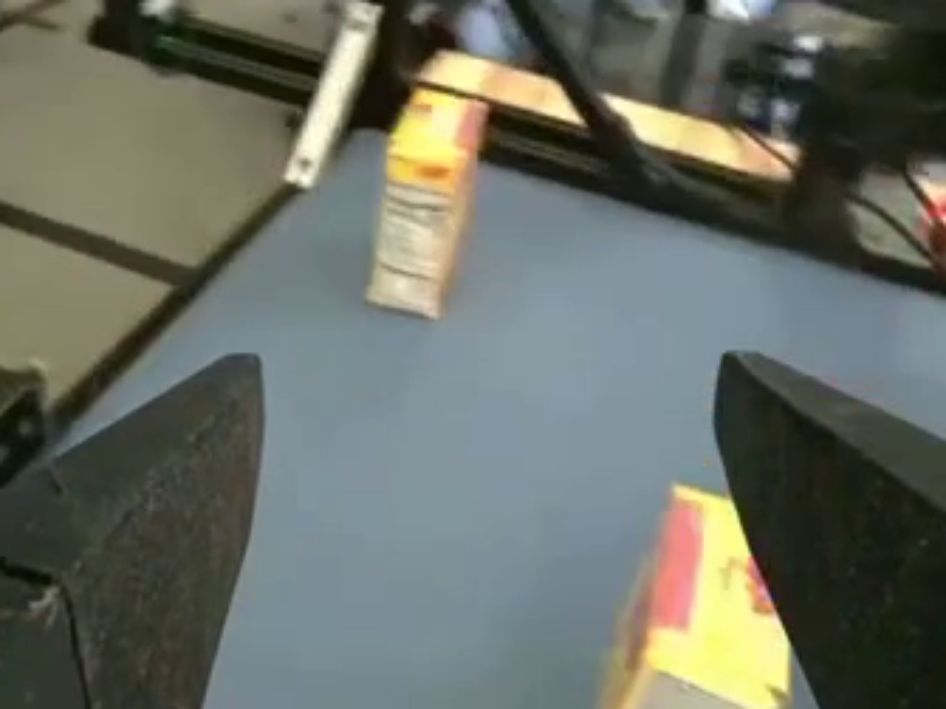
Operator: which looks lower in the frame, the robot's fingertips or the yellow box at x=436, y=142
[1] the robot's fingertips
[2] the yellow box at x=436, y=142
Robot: 1
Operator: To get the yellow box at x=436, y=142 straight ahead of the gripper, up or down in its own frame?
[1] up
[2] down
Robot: 2
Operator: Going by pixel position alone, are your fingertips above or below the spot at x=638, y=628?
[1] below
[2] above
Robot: 2
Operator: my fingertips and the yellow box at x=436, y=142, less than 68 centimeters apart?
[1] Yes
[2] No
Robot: 1
